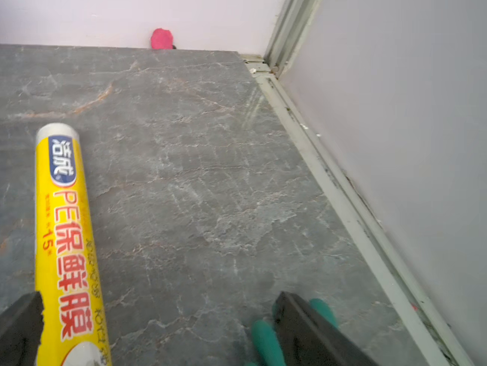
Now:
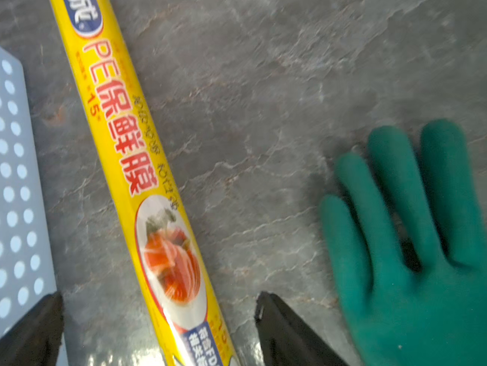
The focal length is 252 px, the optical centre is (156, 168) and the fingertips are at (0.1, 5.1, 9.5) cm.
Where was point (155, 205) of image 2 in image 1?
[84, 355]
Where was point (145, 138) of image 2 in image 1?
[89, 280]
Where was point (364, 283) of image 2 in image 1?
out of view
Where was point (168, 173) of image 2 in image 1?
[103, 321]
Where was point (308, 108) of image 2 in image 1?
[226, 278]
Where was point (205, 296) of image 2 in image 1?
out of view
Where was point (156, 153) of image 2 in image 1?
[96, 297]
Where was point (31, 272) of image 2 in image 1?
out of view
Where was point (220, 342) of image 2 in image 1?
out of view
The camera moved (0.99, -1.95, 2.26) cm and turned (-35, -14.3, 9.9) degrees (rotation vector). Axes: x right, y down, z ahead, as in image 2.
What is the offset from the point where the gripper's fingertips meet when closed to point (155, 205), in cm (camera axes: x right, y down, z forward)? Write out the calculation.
In image 1: (84, 355)
Lens distortion: small, but non-square pixels can throw off triangulation
Depth by eye ~ 14.2 cm
Right of the camera = (x - centre x) * depth / focal length = (155 - 156) * 14.2 / 252 = -0.1 cm
Down from the camera = (y - centre y) * depth / focal length = (205 - 168) * 14.2 / 252 = 2.1 cm
From the fingertips = (right, down, depth) - fingertips = (-0.1, 2.1, 14.2) - (0.1, 5.1, 9.5) = (-0.2, -3.0, 4.7) cm
Between the fingers? no
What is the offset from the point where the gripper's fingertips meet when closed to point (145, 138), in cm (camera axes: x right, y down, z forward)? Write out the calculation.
In image 1: (89, 280)
Lens distortion: small, but non-square pixels can throw off triangulation
Depth by eye ~ 14.8 cm
Right of the camera ~ -0.7 cm
Down from the camera ~ -1.6 cm
From the fingertips = (right, down, depth) - fingertips = (-0.7, -1.6, 14.8) - (0.1, 5.1, 9.5) = (-0.8, -6.7, 5.3) cm
Between the fingers? no
